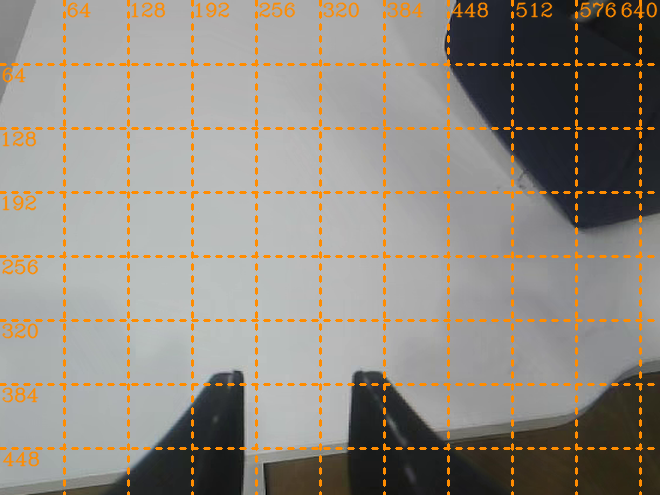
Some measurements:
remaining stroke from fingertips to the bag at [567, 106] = 11.0 in.
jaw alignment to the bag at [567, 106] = Right by 6.8 in, then up by 1.4 in.
